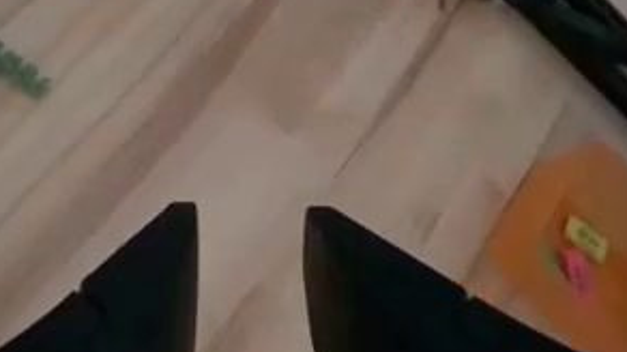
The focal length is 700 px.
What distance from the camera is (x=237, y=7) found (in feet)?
1.79

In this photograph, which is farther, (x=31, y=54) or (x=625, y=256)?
(x=625, y=256)

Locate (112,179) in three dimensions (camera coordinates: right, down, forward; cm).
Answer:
(-14.0, 0.3, 47.1)

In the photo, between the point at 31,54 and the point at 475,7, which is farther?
the point at 475,7

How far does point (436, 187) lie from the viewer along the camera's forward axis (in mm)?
606

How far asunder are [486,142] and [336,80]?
154mm

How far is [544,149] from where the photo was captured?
2.211ft

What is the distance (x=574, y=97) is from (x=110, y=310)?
695 millimetres

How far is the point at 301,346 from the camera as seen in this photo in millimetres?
519

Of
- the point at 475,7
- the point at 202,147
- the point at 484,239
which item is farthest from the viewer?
the point at 475,7

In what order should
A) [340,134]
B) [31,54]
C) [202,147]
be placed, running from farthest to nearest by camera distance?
1. [340,134]
2. [202,147]
3. [31,54]

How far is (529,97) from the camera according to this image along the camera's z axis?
67.8 centimetres

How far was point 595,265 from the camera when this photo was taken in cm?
65.6

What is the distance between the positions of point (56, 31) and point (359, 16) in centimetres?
26.0

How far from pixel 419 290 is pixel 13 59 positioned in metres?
0.44

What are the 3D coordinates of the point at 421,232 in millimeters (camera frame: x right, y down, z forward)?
(85, 45, 590)

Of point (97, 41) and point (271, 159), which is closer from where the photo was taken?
point (97, 41)

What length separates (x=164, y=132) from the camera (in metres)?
0.50

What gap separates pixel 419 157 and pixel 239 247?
183mm

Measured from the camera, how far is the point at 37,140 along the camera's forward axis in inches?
17.70

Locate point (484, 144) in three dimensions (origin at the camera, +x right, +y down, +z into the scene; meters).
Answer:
(0.146, -0.028, 0.641)

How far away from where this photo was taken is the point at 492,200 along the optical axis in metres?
0.63

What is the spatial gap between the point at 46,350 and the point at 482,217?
0.58 metres
